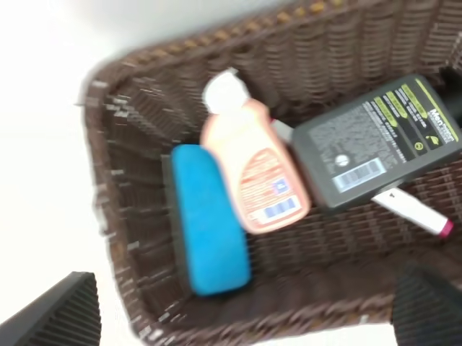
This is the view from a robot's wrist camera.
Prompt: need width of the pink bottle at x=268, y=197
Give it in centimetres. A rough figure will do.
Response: 4 centimetres

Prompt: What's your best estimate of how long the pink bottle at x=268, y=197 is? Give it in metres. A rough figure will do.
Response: 0.11 metres

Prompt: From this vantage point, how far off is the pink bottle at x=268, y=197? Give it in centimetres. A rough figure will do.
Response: 29 centimetres

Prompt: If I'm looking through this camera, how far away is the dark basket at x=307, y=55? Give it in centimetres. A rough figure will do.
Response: 30 centimetres

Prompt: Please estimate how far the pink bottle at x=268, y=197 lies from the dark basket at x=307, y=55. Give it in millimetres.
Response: 102 millimetres

